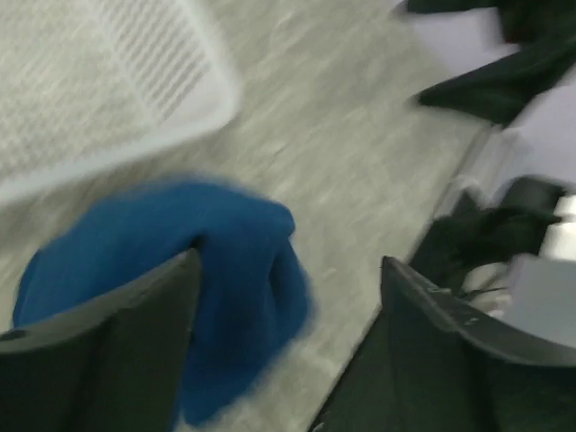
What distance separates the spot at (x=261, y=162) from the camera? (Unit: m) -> 0.446
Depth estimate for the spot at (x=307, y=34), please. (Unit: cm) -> 53.8
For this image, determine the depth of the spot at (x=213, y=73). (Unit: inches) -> 13.0
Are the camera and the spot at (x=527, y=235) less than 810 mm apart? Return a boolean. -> True
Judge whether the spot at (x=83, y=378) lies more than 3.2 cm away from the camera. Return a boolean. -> True
